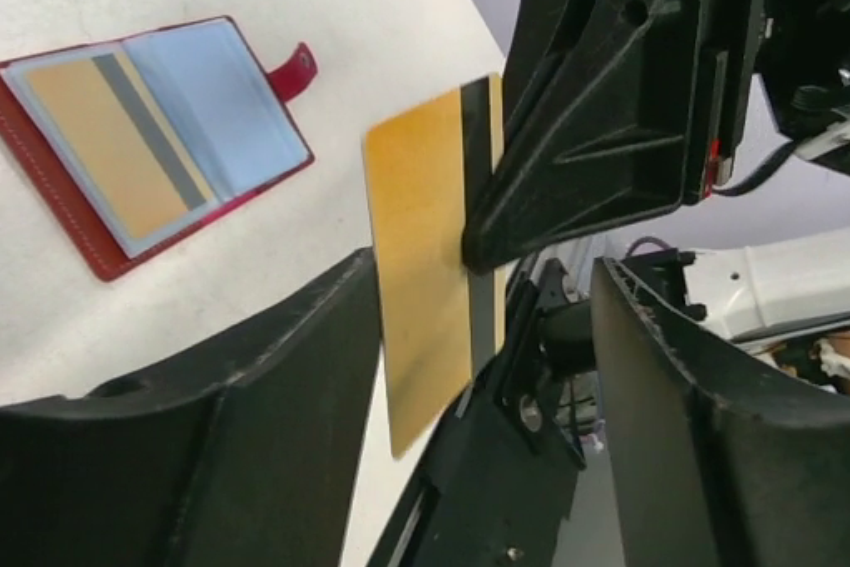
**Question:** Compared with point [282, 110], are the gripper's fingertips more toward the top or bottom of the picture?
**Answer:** bottom

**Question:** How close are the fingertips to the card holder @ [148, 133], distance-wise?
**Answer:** 24.7 centimeters

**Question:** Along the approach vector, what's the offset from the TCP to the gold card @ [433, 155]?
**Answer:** 1.9 centimeters

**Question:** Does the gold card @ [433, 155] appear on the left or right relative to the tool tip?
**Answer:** left

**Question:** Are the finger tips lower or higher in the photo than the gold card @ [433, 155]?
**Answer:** lower

